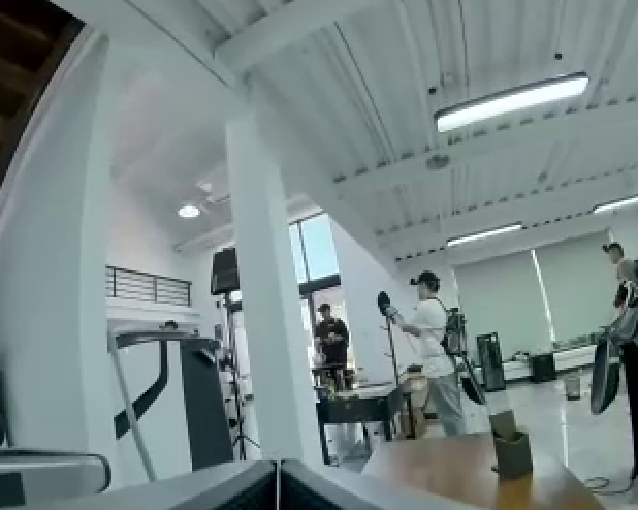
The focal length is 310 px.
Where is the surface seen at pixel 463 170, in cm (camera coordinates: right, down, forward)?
(165.6, -99.6, 350.3)

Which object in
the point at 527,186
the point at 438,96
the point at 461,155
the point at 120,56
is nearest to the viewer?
the point at 120,56

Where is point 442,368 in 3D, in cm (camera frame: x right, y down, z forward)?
(109.0, 94.5, 251.1)

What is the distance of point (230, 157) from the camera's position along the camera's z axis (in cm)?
182.5

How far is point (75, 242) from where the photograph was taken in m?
0.829

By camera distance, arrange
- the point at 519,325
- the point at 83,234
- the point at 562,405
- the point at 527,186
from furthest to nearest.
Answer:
the point at 519,325 → the point at 527,186 → the point at 562,405 → the point at 83,234

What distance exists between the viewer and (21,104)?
111.5 centimetres

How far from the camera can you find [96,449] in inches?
24.71

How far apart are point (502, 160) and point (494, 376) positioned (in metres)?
3.729

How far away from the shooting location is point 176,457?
1.078 metres

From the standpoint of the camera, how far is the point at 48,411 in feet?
2.457

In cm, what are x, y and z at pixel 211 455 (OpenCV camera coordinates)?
(-50.2, 95.2, 123.2)

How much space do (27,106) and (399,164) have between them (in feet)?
9.720

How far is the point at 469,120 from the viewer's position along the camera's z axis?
207.9cm

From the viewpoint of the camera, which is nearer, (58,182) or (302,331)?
(58,182)

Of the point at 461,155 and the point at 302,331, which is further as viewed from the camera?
the point at 461,155

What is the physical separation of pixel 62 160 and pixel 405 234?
180.00 inches

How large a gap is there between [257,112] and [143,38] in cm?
79.6

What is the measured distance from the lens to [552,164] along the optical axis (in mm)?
3402

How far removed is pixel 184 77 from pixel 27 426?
1839 mm

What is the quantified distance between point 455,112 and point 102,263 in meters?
2.197

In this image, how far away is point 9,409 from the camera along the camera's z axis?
3.148 feet
